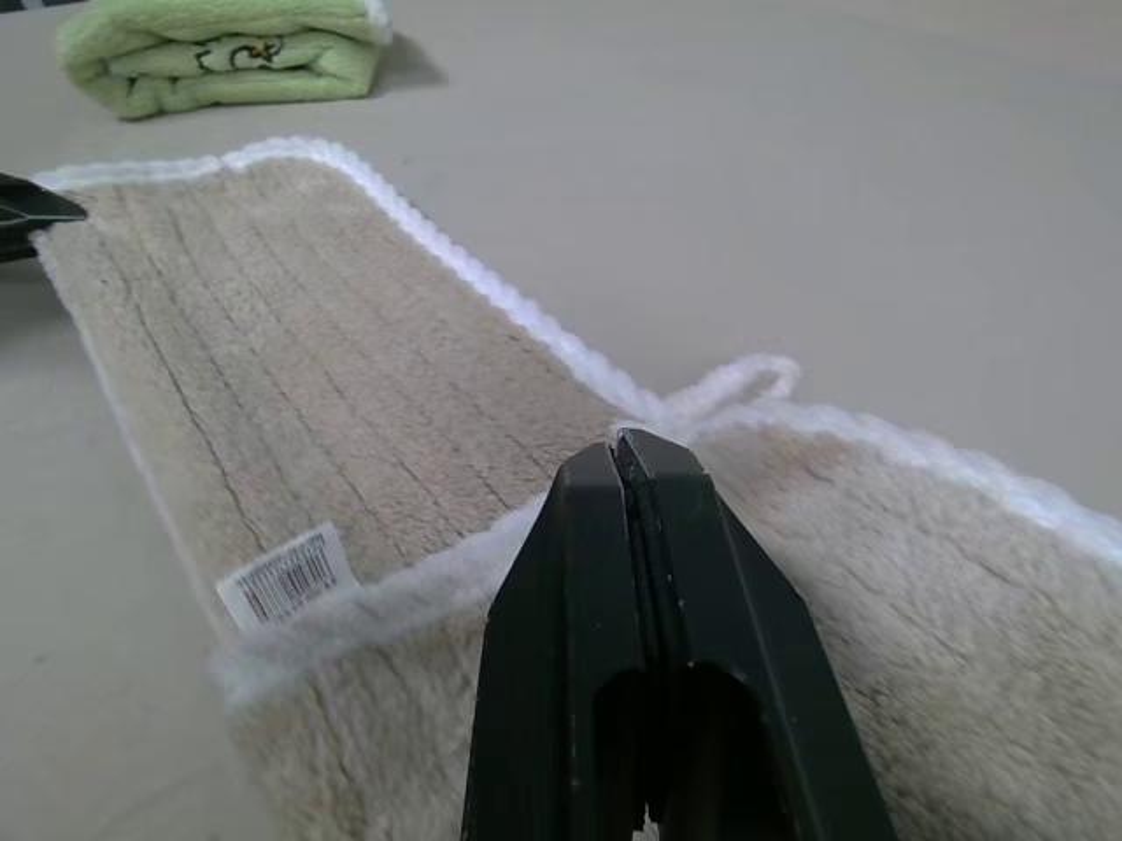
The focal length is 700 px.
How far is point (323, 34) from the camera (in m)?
0.363
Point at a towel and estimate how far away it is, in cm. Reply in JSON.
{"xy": [146, 56], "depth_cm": 35.1}
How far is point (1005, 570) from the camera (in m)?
0.090
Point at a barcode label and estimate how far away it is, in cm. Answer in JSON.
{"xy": [267, 591], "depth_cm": 11.1}
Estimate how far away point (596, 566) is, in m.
0.066
